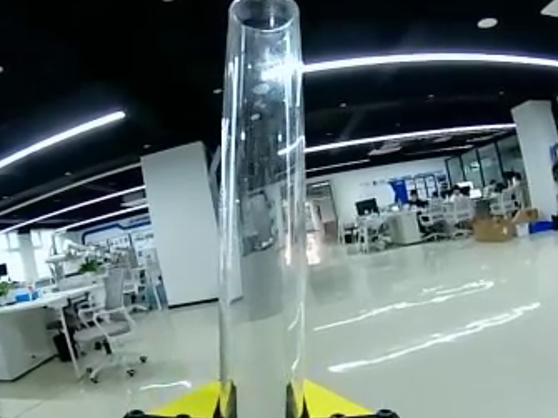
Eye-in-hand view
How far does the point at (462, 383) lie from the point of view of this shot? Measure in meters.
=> 1.564 m
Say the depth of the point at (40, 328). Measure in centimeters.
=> 306.7 cm
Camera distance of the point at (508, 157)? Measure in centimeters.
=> 542.6 cm
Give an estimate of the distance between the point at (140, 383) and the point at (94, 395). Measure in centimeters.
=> 39.7 cm
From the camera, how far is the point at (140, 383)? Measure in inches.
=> 91.3 in
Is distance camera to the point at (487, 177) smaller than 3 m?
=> No
